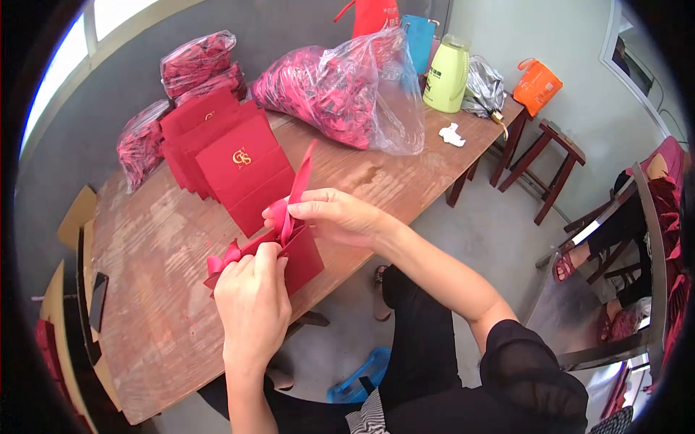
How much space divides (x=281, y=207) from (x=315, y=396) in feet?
2.571

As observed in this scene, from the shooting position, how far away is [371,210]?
249mm

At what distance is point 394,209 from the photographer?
0.420m

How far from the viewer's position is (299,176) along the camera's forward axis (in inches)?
9.72

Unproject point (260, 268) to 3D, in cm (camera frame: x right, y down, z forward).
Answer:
(-8.3, 4.2, 17.6)

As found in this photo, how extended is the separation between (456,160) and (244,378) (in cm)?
58.2

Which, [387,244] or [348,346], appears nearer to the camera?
[387,244]

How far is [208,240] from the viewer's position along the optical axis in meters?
0.369

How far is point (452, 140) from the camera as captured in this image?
1.738 ft

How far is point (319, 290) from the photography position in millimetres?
332

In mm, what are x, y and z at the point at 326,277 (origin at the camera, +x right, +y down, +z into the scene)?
(-48, 90, 344)

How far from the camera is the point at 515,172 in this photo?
104.3 centimetres

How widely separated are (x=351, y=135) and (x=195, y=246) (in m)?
0.409

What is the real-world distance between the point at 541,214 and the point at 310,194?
4.612 feet

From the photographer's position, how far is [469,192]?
1.110 m

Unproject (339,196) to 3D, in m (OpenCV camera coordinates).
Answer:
(-0.020, -0.028, 0.257)

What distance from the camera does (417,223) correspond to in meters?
1.152

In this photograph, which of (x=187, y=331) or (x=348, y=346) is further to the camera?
(x=348, y=346)

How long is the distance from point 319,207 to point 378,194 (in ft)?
0.722

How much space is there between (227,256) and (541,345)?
0.376m

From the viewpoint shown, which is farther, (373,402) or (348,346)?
(348,346)
